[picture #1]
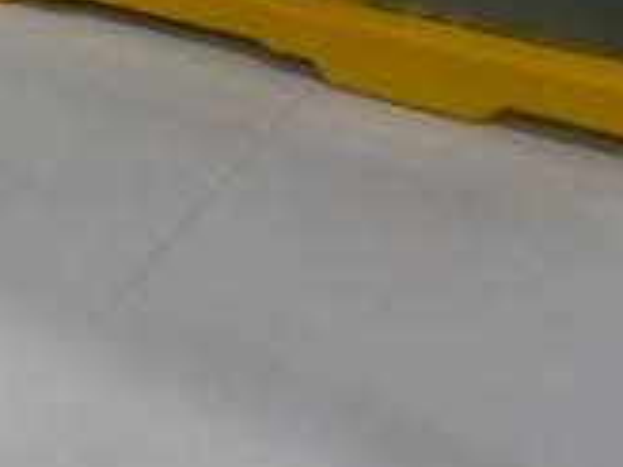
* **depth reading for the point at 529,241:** 231 mm
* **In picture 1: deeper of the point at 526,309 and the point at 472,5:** The point at 472,5
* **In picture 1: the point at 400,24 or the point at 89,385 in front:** The point at 89,385
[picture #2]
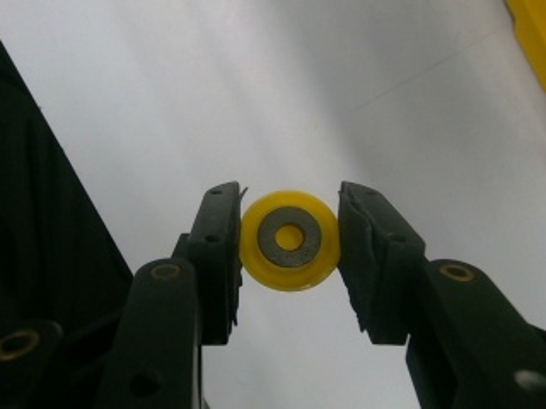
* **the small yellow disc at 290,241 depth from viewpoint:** 90 mm
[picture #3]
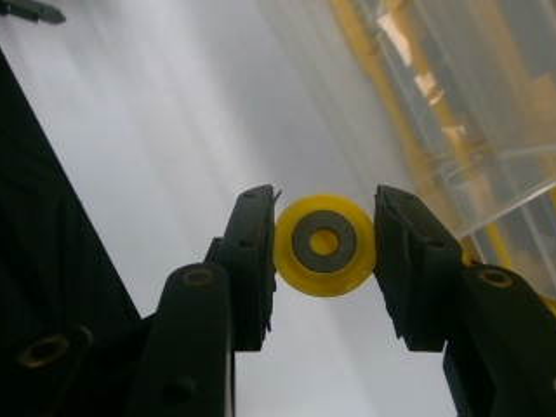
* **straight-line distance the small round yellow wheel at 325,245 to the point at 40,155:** 490 mm
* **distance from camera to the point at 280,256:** 91 mm
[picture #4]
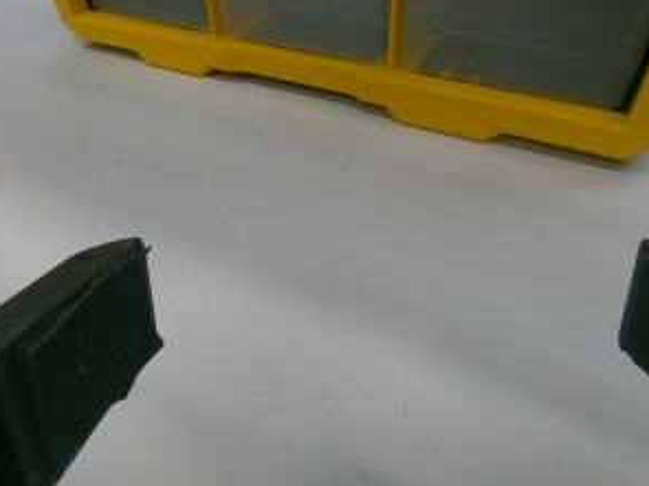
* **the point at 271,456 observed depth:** 139 mm
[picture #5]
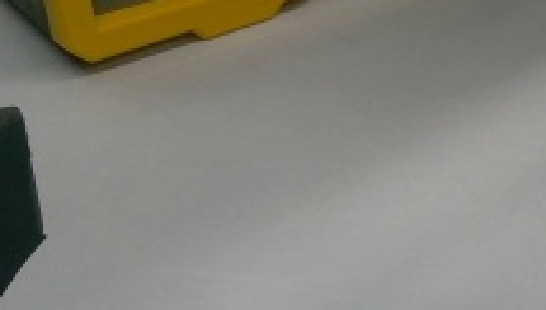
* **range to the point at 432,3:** 368 mm
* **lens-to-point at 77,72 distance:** 290 mm
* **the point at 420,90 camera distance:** 280 mm
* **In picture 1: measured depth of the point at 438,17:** 268 mm
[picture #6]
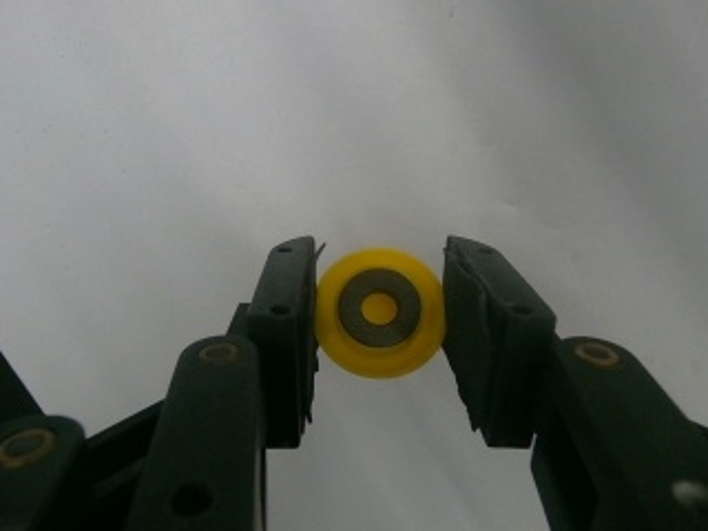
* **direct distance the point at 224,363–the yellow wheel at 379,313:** 33 mm
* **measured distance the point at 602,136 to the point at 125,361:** 166 mm
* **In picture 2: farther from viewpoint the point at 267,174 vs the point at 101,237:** The point at 101,237
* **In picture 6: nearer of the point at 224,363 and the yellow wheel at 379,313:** The point at 224,363
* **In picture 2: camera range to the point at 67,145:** 287 mm
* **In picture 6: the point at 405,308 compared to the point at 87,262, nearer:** The point at 405,308
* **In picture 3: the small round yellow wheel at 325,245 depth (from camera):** 89 mm
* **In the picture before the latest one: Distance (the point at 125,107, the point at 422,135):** 139 mm
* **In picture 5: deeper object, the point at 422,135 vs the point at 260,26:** The point at 260,26
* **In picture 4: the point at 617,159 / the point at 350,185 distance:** 138 mm
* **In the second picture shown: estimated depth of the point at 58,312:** 349 mm
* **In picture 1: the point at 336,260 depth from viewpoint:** 219 mm
